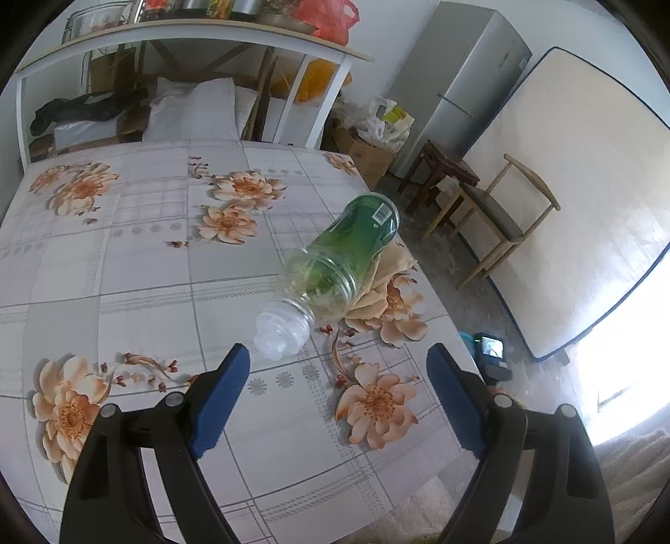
point (x=406, y=489) depth estimate (mm): 161
farther from lens, point (x=401, y=135) or point (x=499, y=227): point (x=401, y=135)
camera depth of point (x=519, y=349) (mm): 1165
distance from point (x=163, y=298) to point (x=260, y=459) (mm): 155
more remote of point (x=129, y=370) and point (x=163, y=298): point (x=163, y=298)
sensor-to-point (x=260, y=459) distance (mm): 145
